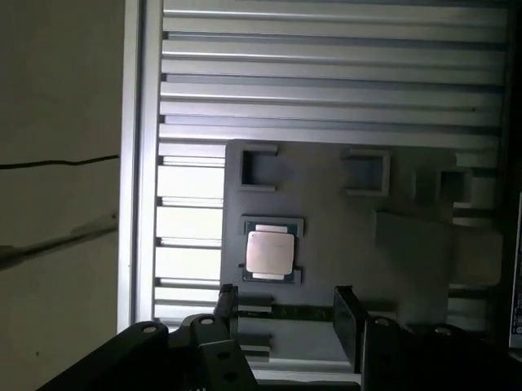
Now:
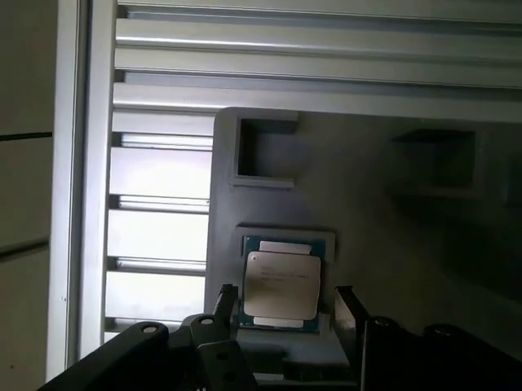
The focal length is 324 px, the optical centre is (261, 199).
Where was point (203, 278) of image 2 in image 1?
[219, 251]
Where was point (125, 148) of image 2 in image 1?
[166, 166]
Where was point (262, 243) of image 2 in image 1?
[257, 226]
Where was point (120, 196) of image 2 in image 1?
[163, 197]
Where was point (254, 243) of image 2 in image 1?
[252, 226]
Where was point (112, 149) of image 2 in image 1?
[159, 167]
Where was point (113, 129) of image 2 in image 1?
[159, 153]
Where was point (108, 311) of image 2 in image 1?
[157, 273]
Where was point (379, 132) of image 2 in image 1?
[332, 154]
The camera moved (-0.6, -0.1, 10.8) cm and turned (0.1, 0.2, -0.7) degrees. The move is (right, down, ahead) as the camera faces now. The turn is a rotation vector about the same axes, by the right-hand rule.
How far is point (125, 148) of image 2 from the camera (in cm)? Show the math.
In image 1: (166, 166)
Lens distortion: small
With the camera's turn undone = (166, 166) rotated by (-0.1, -0.2, 0.7) degrees = (165, 165)
Parallax in x = 165 - 125 = 40 px
Pixels from centre = 165 - 261 = -96 px
Depth = (focal length · move right - pixels from centre · move ahead) / parallax = (324 · (-0.6) - (-96) · 10.8) / 40 = (-194.4 - (-1036.8)) / 40 = 842.4 / 40 = 21.1 cm
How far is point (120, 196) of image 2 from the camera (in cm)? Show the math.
In image 1: (163, 197)
Lens distortion: small
With the camera's turn undone = (163, 197) rotated by (-0.1, -0.2, 0.7) degrees = (162, 196)
Parallax in x = 162 - 120 = 42 px
Pixels from centre = 162 - 261 = -99 px
Depth = (focal length · move right - pixels from centre · move ahead) / parallax = (324 · (-0.6) - (-99) · 10.8) / 42 = (-194.4 - (-1069.2)) / 42 = 874.8 / 42 = 20.8 cm
